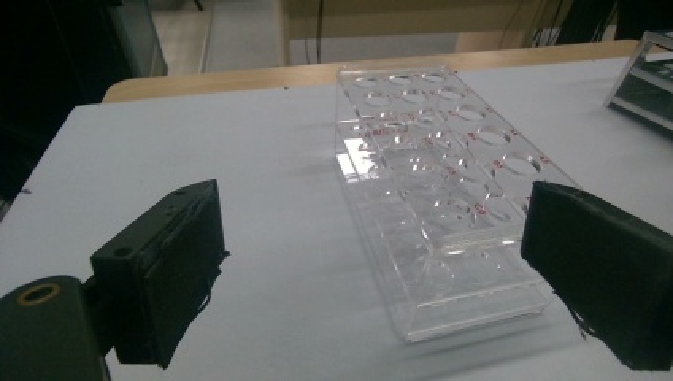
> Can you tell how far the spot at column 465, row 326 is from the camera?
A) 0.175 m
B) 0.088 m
A) 0.175 m
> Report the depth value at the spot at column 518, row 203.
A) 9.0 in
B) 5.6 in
B) 5.6 in
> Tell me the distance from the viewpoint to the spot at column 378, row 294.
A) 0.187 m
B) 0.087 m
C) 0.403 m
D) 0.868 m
A) 0.187 m
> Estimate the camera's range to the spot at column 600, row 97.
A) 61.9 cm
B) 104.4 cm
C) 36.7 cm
C) 36.7 cm
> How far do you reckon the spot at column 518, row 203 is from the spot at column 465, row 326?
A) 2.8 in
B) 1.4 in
A) 2.8 in
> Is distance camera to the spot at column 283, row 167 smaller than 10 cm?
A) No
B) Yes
A) No
